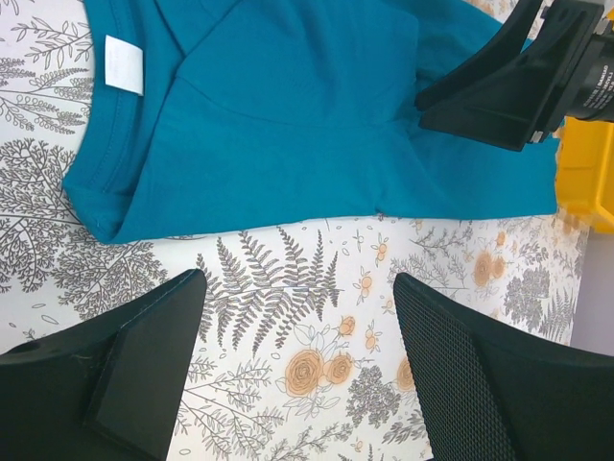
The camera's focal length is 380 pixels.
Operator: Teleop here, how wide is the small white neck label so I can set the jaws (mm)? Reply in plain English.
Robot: 20 millimeters or so.
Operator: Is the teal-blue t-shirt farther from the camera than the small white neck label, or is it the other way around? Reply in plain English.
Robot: The teal-blue t-shirt, by depth.
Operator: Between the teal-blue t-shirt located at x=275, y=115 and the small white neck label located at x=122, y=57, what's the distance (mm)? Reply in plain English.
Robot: Best guess: 105 millimeters.
